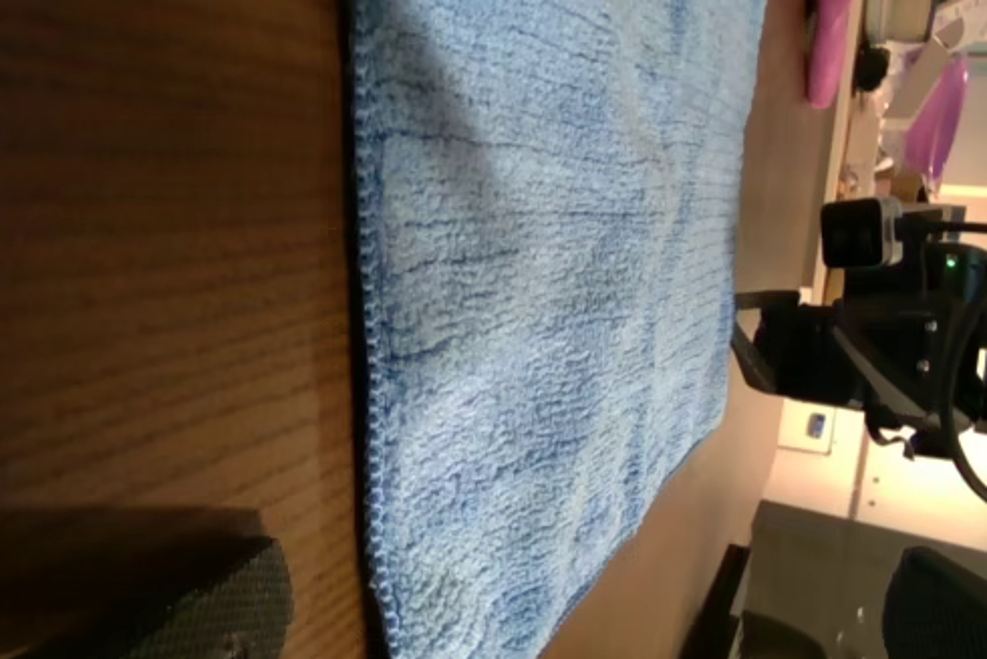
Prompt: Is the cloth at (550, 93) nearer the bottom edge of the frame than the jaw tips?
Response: no

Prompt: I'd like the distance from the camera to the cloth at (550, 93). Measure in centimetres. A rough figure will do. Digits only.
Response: 15

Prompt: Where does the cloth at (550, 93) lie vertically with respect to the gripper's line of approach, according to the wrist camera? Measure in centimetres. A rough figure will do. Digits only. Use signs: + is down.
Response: -6

